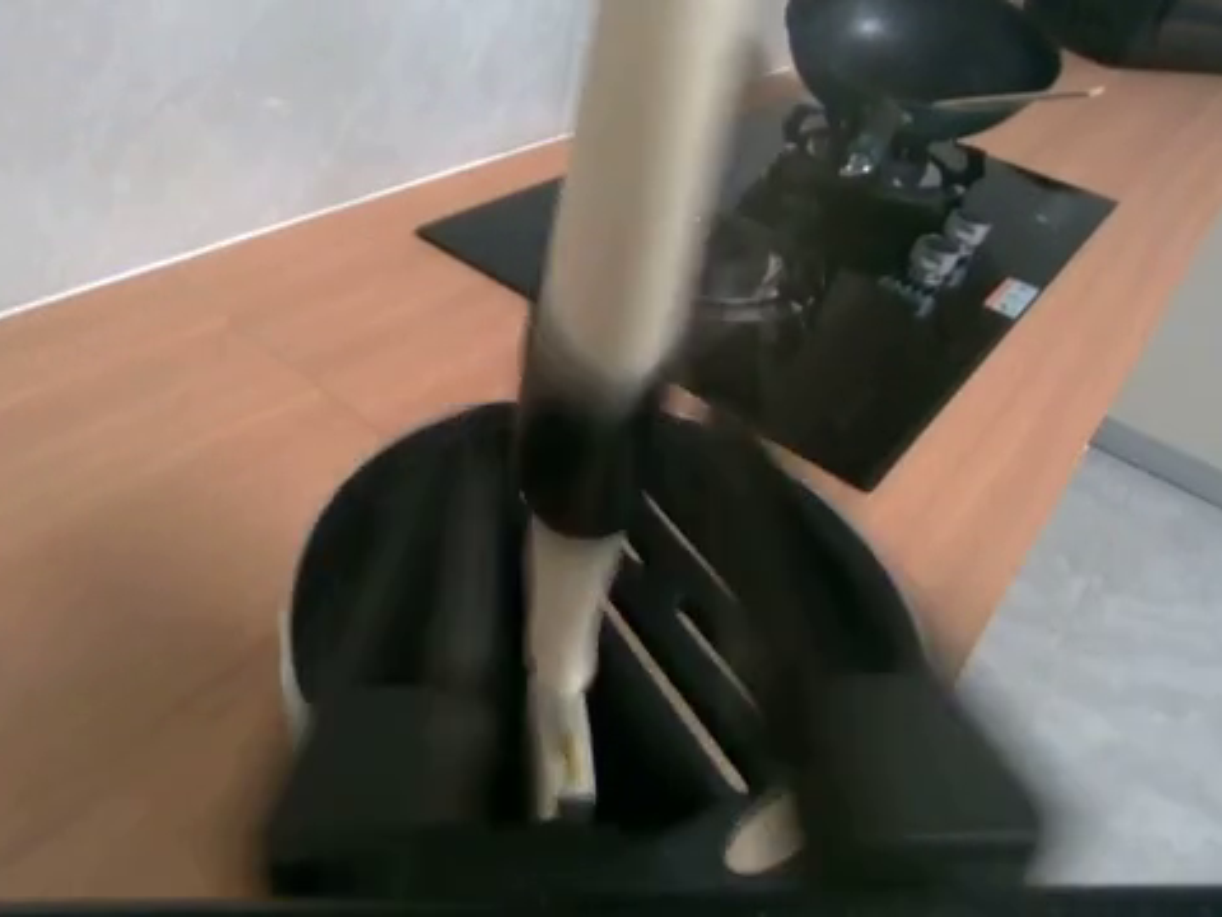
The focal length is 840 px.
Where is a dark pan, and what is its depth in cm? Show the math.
Location: (920, 52)
Endpoints: (798, 71), (1057, 71)
Size in the image = 1057 - 798 = 259 px
Actual size ≈ 25.9 cm
Depth = focal length · actual size / size in the image = 840 · 25.9 / 259 = 84.0 cm
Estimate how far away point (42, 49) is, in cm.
49.6
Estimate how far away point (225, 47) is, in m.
0.583
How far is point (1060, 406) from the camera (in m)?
0.596
